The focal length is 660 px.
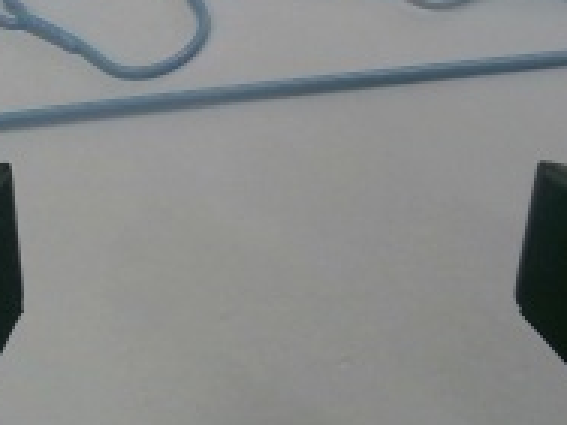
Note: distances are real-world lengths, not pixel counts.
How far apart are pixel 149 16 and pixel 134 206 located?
93 millimetres

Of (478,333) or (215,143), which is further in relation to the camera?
(215,143)

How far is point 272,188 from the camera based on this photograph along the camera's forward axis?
0.214 m

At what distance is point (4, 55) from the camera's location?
25.9 cm

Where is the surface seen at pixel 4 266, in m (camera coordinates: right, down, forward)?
(-0.040, 0.008, 0.090)

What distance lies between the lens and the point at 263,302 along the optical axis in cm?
19.4

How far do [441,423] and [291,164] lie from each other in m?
0.090

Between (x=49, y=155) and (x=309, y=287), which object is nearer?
(x=309, y=287)

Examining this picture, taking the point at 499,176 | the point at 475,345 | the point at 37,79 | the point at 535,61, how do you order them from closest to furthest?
the point at 475,345
the point at 499,176
the point at 535,61
the point at 37,79

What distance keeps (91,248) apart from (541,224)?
0.148 metres

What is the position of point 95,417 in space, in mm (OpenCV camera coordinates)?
(-52, 57, 180)

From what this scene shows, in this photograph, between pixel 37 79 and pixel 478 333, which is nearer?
pixel 478 333

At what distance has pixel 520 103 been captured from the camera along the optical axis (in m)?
0.223

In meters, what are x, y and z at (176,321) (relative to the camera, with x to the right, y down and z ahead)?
(-0.032, 0.032, 0.193)

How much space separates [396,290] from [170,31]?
0.138 metres

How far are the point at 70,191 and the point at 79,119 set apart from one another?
32 mm

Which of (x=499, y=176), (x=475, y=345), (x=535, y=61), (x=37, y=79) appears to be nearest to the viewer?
(x=475, y=345)

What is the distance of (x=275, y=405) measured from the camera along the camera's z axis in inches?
7.03

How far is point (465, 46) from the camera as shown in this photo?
238 mm

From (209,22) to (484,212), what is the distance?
0.128 metres

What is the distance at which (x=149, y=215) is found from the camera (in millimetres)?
213

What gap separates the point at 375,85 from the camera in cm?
23.3

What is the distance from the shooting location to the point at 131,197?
217 millimetres
